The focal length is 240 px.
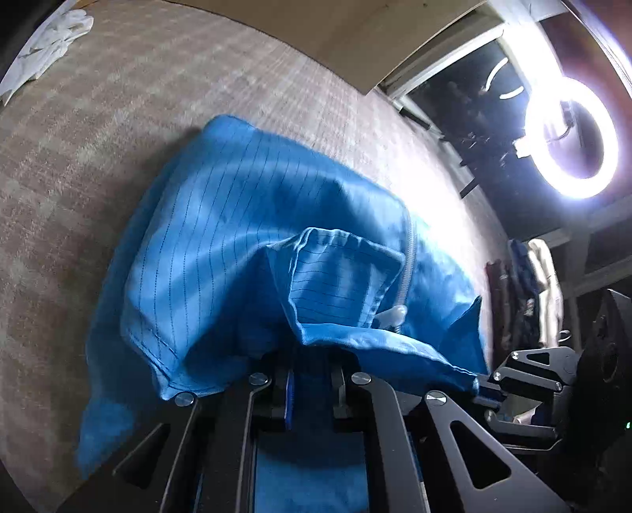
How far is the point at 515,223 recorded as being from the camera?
607 millimetres

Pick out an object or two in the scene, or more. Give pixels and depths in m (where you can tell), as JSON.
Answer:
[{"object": "large table", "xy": [119, 118]}, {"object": "blue jacket", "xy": [245, 245], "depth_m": 0.104}, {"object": "lit ring lamp", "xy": [571, 138]}]

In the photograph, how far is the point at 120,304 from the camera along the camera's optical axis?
0.267 feet

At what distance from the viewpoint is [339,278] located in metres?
0.117

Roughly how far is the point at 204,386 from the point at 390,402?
2.75 inches

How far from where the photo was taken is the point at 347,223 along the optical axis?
0.452 ft

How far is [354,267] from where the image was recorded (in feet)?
0.389

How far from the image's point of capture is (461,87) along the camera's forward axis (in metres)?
0.344

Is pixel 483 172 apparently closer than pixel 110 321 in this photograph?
No

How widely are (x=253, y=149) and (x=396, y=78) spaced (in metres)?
0.426

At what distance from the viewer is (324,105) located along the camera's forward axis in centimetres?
21.8

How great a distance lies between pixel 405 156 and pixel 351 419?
320 mm

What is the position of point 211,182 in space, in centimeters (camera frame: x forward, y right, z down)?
(9.9, -4.6, -3.7)

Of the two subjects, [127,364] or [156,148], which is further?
[156,148]

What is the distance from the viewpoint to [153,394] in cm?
7.9

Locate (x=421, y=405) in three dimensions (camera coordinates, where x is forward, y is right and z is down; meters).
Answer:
(0.065, 0.035, 0.046)

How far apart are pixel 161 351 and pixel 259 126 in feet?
0.529

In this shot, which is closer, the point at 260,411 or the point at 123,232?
the point at 260,411
